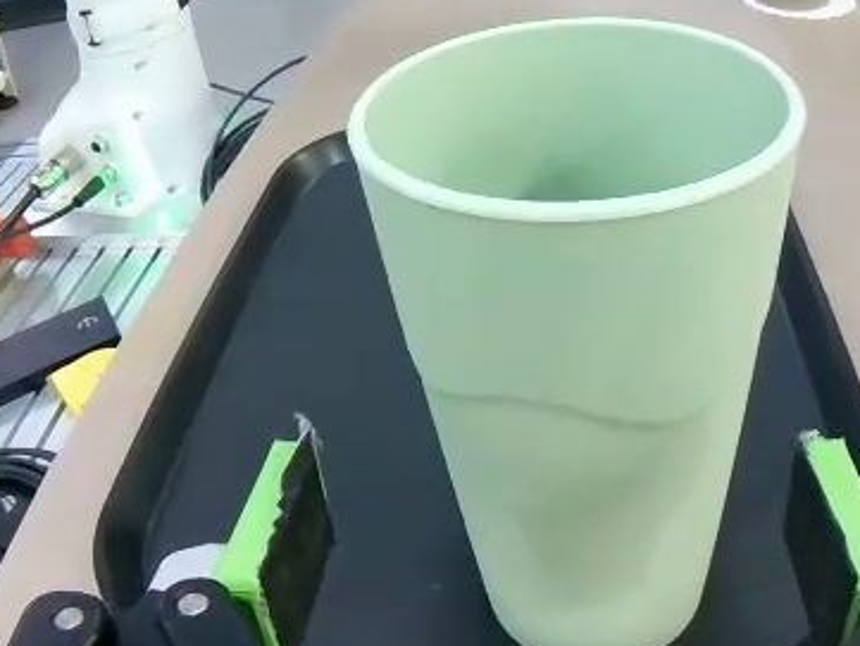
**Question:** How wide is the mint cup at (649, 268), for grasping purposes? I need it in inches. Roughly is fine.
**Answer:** about 3 in

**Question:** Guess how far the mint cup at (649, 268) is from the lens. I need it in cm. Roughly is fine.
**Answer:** about 14 cm

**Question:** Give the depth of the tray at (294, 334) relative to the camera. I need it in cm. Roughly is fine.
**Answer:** about 36 cm

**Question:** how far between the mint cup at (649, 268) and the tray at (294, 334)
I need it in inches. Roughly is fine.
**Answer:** about 10 in

